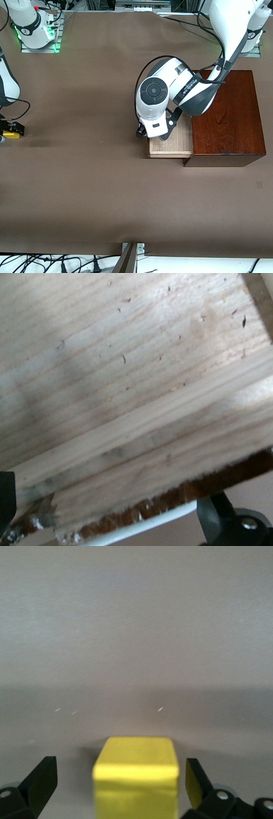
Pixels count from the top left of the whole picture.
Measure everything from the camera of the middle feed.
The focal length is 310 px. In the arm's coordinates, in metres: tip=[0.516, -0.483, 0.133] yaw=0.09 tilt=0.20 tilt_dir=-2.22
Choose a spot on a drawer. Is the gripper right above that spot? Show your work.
Drawer: at (92, 330)
Where the gripper would land: (107, 482)
Offset right in the image ≈ -0.011 m
Offset up in the image ≈ 0.077 m
Image right, in the arm's axes = (cos(yaw), sin(yaw)) = (cos(0.09), sin(0.09)) = (0.996, 0.090)
Image up, in the arm's axes = (-sin(yaw), cos(yaw)) = (-0.090, 0.996)
Move = offset right · image right + offset up · image up = -0.011 · (0.996, 0.090) + 0.077 · (-0.090, 0.996) = (-0.018, 0.076) m
Goal = tip + move = (0.516, -0.483) + (-0.018, 0.076) = (0.498, -0.407) m
Distance to move = √((-0.018)² + 0.076²) = 0.078 m
Lined up (within 0.02 m)? 0.078 ≥ 0.02, so no
